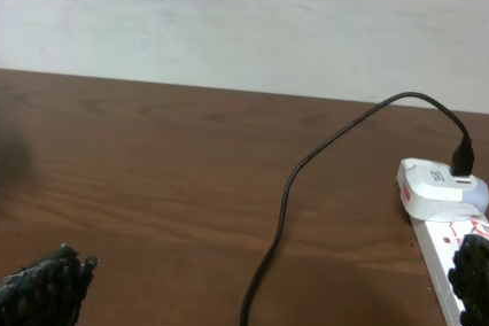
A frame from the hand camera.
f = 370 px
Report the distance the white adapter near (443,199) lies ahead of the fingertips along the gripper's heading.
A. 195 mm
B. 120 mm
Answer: A
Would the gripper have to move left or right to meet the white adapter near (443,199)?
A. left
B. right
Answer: B
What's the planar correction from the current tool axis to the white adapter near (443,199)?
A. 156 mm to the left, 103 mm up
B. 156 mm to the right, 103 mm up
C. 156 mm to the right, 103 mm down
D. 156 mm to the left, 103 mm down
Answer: C
